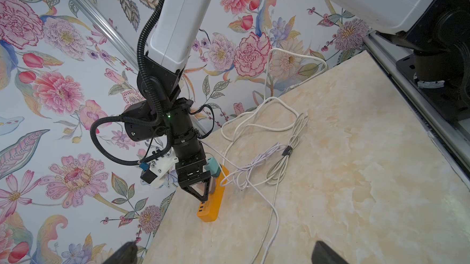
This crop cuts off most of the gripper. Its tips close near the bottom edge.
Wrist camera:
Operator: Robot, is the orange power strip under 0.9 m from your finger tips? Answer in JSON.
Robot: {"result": true}
